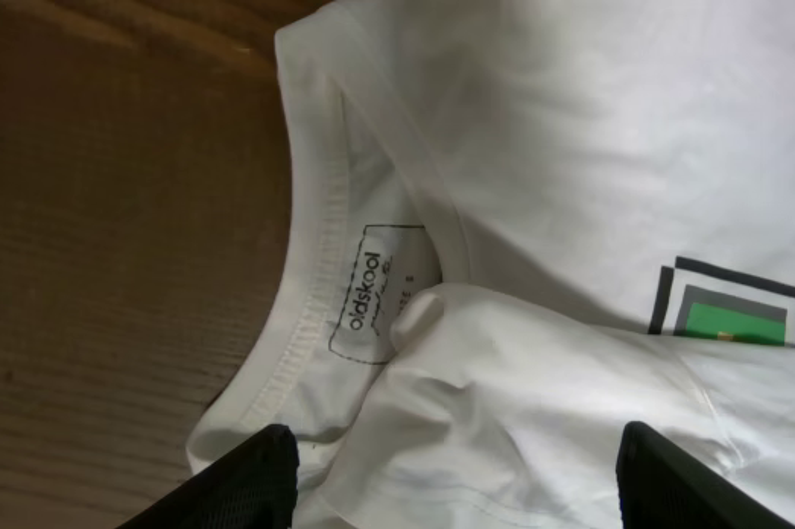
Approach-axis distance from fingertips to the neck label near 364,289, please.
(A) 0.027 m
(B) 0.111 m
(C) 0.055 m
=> B
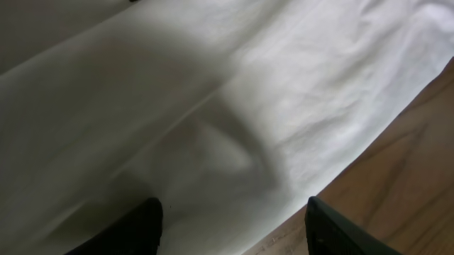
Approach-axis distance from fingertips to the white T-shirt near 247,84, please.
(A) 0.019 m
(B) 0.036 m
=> B
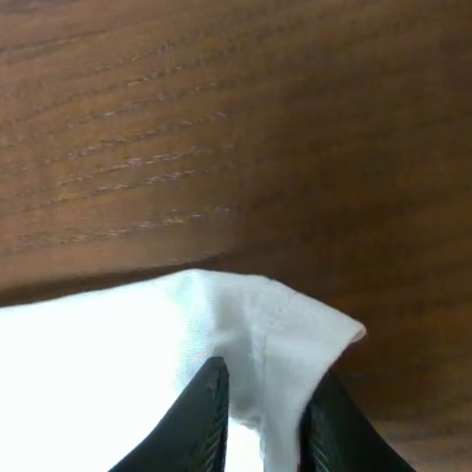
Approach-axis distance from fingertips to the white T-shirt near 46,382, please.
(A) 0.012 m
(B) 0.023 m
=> A
